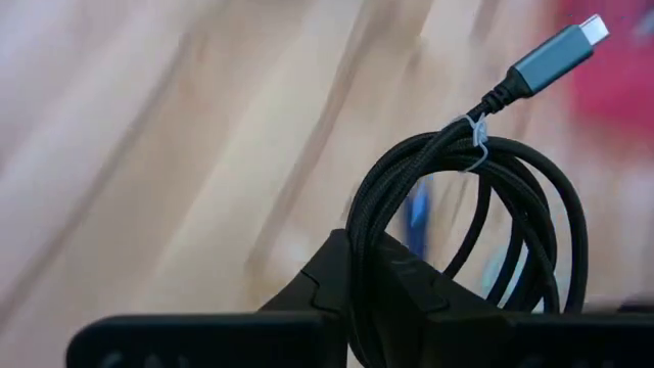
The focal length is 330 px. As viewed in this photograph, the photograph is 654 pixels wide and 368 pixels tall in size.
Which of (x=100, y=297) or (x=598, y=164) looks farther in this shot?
(x=598, y=164)

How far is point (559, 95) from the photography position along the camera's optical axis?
341 mm

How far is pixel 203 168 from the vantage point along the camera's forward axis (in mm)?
209

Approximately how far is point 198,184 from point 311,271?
15.4cm

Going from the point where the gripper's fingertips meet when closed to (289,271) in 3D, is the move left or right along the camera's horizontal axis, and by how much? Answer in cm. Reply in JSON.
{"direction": "left", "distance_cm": 3.6}

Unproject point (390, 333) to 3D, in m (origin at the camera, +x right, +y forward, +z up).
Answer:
(0.014, 0.074, -0.033)

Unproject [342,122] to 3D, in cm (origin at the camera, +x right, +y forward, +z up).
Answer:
(1.0, 24.9, 4.9)

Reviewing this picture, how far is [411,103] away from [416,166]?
0.19 m

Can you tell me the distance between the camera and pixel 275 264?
0.21 meters

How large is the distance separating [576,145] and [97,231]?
417 millimetres

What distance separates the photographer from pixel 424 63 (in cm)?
28.8

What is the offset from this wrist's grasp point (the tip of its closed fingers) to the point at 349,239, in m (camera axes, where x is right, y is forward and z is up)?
(-0.004, -0.013, 0.004)

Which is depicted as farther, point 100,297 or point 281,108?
point 281,108

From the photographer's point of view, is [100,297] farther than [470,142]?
Yes

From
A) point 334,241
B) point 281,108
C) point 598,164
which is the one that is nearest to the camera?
point 334,241

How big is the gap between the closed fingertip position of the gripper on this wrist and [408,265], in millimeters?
32

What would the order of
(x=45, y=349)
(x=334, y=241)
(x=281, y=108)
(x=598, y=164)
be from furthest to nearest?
(x=598, y=164) → (x=281, y=108) → (x=45, y=349) → (x=334, y=241)

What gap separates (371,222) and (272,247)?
129 millimetres

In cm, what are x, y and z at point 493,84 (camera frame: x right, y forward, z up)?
(15.5, 31.2, 9.7)

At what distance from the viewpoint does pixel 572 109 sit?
34.3 centimetres

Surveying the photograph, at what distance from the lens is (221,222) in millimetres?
207

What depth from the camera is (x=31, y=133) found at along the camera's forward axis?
0.595 feet

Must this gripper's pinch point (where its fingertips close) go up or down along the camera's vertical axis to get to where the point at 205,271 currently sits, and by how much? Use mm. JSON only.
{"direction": "down", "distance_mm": 32}

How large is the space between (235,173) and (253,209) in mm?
26

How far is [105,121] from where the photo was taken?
7.69 inches

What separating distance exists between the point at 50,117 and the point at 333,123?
17.3 centimetres

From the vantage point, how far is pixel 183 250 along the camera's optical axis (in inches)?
7.74
